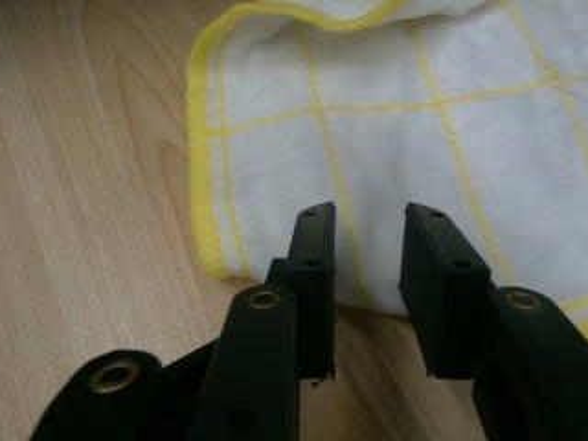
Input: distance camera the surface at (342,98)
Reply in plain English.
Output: Relative to the camera, the surface at (342,98) sits at a depth of 5.9 inches.
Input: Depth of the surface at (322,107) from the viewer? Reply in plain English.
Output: Seen from the camera, the surface at (322,107) lies at a depth of 5.8 inches.
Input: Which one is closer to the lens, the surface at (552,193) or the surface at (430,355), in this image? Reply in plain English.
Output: The nearer to the camera, of the surface at (552,193) and the surface at (430,355), is the surface at (430,355).
